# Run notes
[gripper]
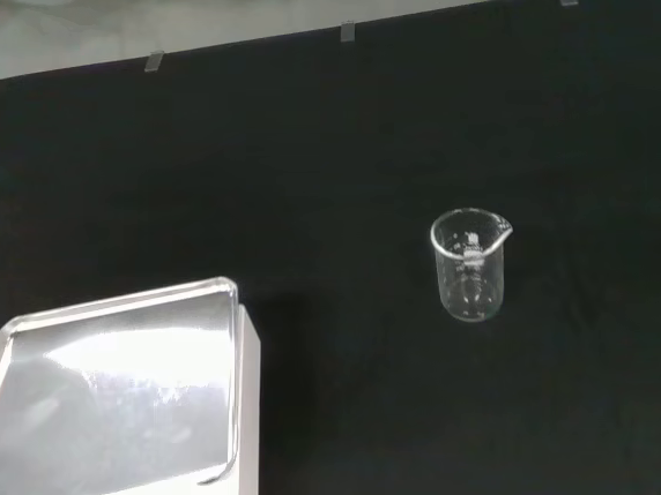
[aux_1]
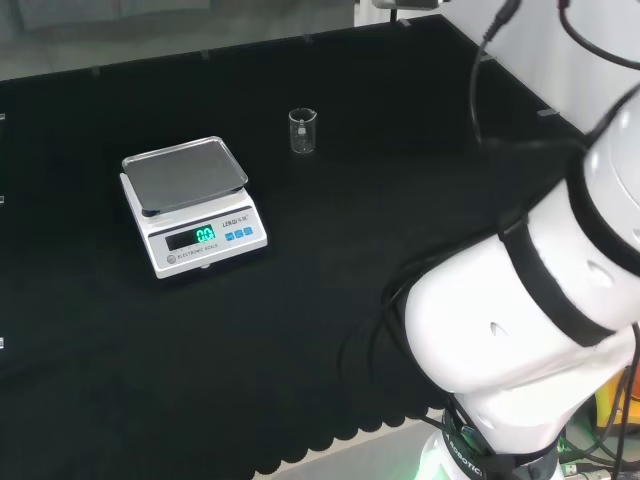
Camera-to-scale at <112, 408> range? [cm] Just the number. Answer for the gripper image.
47.2

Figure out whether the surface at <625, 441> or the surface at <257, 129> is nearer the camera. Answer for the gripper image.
surface at <625, 441>

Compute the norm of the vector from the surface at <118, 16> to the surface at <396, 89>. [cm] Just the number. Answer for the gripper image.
63.5

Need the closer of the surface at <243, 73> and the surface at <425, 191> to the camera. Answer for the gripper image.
surface at <425, 191>

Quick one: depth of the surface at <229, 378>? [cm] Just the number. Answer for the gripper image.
47.1

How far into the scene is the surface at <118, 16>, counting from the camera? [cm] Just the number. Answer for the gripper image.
120.5

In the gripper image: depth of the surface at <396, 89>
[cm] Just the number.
79.7

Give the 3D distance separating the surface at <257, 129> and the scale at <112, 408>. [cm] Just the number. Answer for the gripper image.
40.4

